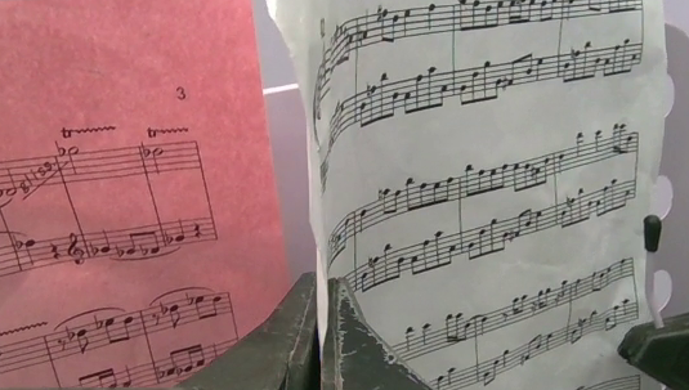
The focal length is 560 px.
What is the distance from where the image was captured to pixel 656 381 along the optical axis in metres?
0.23

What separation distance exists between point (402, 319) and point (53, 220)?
0.332ft

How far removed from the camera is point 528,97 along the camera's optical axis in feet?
0.59

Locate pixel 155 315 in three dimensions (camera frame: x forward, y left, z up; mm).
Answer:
(148, 50, -32)

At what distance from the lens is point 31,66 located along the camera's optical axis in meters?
0.12

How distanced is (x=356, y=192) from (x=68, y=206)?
7.3cm

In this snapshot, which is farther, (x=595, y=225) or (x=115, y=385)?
(x=595, y=225)

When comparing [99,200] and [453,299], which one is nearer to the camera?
[99,200]

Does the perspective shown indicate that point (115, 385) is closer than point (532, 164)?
Yes

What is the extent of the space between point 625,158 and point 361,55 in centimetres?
12.0

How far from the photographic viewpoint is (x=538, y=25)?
0.579 ft

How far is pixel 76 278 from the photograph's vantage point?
139 millimetres

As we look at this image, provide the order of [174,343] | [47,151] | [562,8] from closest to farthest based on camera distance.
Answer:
[47,151]
[174,343]
[562,8]

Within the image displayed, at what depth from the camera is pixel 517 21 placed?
172 mm

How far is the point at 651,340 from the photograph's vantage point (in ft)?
0.68

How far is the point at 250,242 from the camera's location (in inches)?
5.87

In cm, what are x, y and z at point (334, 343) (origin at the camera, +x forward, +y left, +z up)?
(9.6, 0.2, -2.5)

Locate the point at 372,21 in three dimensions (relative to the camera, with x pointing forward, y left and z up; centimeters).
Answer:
(14.8, -0.8, 4.6)

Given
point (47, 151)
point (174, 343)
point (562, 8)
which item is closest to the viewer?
point (47, 151)

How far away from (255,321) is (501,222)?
8.6 centimetres

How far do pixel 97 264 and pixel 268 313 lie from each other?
1.87 inches

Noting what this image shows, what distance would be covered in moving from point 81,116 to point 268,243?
0.06 meters

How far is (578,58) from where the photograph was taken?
187 mm
